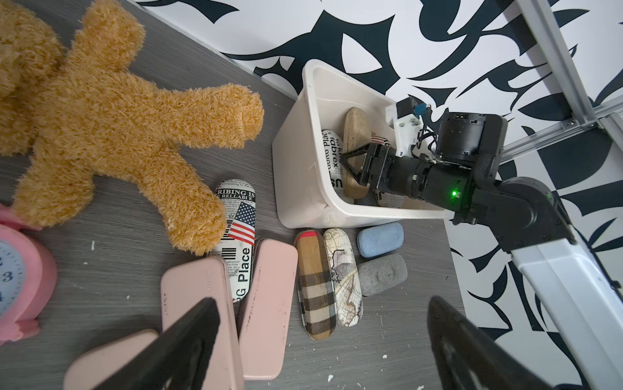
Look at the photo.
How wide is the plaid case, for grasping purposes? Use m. 0.058 m
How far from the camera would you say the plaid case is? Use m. 0.341 m
